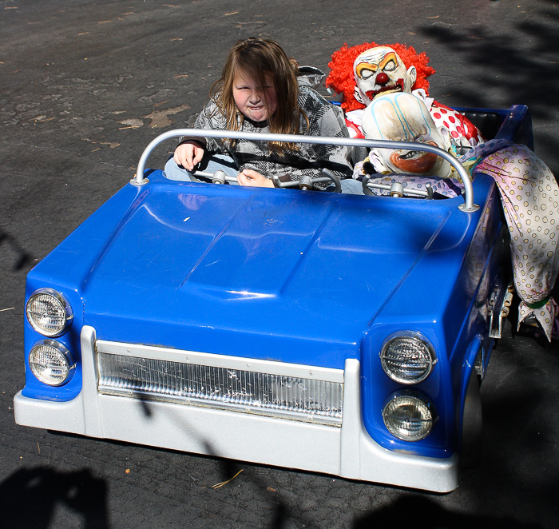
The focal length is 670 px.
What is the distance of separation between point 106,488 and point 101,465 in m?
0.13

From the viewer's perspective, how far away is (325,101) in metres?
3.37

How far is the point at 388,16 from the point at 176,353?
8.90m

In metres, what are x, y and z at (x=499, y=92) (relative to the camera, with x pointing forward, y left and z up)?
(6.79, -2.22, 1.74)

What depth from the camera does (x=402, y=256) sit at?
2.36 meters

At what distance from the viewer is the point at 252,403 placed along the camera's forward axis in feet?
7.18

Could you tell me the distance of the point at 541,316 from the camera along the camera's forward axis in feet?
10.3

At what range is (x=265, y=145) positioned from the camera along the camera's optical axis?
325 cm

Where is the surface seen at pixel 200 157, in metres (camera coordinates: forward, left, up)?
(3.23, 0.38, 0.52)

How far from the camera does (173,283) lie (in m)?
2.30

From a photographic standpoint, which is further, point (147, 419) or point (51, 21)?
point (51, 21)

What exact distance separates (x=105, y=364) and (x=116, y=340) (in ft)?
0.36

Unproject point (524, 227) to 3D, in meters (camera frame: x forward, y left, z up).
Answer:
(2.89, -1.05, 0.16)

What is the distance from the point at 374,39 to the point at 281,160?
6130 mm

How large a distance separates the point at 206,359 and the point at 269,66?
1455 mm

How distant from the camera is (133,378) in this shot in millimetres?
2281

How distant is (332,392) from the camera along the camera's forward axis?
83.0 inches

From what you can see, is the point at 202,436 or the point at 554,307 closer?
the point at 202,436

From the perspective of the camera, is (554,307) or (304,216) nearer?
(304,216)

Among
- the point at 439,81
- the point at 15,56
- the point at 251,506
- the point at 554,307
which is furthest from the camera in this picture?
the point at 15,56

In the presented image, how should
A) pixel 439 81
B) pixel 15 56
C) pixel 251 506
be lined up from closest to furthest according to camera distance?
pixel 251 506 → pixel 439 81 → pixel 15 56

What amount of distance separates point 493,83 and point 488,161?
453cm

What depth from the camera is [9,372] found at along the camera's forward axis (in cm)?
318
